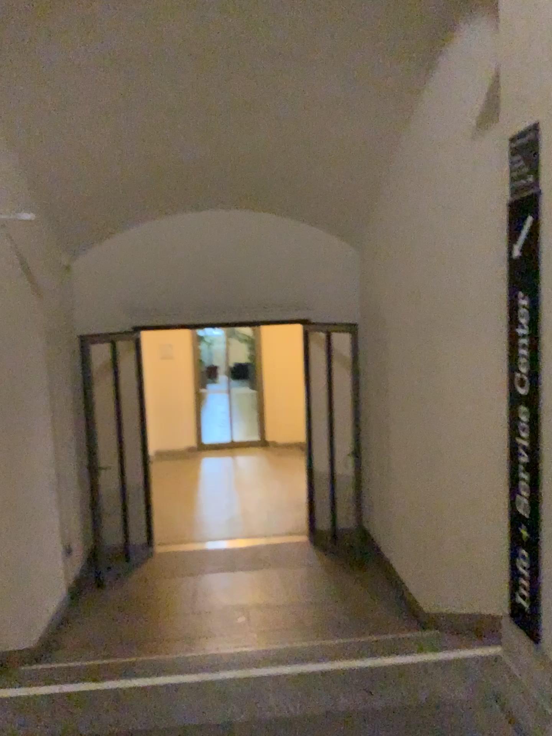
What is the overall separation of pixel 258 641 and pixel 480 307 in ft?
9.14

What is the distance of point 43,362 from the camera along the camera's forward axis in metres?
4.79

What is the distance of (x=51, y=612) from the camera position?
453 centimetres

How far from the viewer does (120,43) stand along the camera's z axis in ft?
12.8

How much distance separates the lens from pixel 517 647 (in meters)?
2.21

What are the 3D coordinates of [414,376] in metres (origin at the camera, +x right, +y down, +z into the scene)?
(0.99, 0.08, 4.47)

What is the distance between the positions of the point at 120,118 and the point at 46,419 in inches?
91.3

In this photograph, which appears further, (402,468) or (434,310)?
(402,468)

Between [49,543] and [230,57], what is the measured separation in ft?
12.0

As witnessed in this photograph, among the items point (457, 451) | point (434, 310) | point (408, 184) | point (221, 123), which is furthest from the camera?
point (221, 123)

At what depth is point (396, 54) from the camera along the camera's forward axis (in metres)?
3.86

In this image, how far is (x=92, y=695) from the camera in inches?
99.8

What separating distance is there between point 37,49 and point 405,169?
250 cm

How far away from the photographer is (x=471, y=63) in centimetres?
320

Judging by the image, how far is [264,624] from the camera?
466 centimetres

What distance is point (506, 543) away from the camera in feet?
10.2

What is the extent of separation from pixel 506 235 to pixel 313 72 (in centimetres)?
256

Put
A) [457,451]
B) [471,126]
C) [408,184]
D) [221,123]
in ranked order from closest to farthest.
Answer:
1. [471,126]
2. [457,451]
3. [408,184]
4. [221,123]

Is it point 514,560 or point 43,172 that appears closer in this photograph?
point 514,560

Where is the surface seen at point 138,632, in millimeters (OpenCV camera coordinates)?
(-1015, 1946, 4520)

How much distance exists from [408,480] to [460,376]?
1.45 metres

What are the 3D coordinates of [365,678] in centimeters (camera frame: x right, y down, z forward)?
(37, 130, 257)

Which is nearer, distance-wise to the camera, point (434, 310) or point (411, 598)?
point (434, 310)
